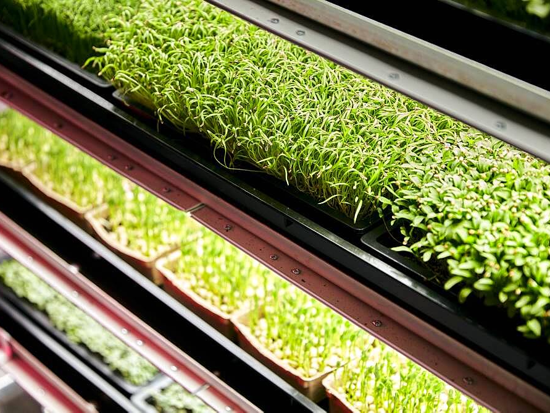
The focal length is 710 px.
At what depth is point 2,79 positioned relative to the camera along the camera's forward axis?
2428 millimetres

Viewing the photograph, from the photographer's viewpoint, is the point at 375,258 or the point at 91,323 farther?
the point at 91,323

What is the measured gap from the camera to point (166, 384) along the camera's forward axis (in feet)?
9.23

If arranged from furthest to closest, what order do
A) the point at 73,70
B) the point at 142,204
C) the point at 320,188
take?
the point at 142,204 > the point at 73,70 > the point at 320,188

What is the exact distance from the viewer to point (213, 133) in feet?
6.09

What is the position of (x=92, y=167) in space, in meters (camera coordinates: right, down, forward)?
(-0.76, -0.16, 2.93)

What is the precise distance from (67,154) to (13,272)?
0.73 m

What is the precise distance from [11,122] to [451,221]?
7.45 feet

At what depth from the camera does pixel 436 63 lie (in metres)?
1.23

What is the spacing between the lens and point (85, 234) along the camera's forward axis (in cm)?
257

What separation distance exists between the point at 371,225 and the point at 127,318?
3.52ft

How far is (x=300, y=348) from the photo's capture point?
85.0 inches

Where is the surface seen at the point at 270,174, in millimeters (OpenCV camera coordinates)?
(-11, -81, 1807)

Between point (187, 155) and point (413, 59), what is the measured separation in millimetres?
799

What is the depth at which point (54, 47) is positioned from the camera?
2.37 meters

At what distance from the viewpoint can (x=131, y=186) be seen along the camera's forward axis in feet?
9.41

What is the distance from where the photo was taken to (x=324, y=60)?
6.67 feet

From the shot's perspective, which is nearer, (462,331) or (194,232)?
(462,331)

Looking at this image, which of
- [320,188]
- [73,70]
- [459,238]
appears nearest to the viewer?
[459,238]

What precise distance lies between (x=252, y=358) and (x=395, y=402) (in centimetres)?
43

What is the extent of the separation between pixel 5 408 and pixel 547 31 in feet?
10.5

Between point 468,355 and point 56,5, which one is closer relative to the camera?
point 468,355

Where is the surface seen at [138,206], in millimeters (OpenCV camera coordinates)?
(-521, -1, 2689)
